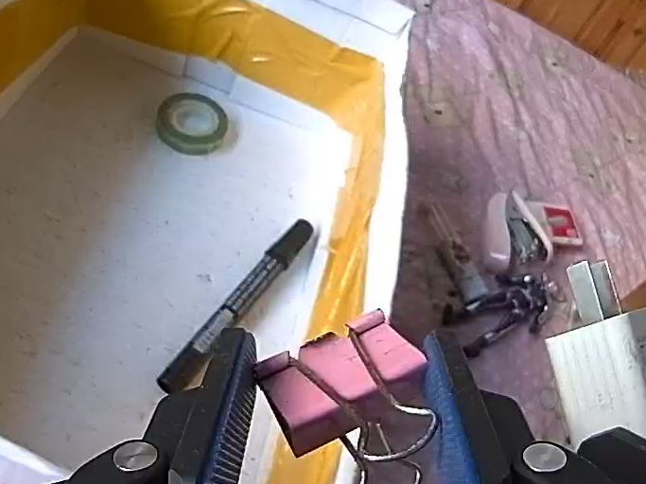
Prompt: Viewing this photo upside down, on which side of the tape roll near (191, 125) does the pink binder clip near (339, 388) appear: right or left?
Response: left

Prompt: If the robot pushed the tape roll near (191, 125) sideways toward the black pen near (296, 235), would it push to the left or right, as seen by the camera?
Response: right

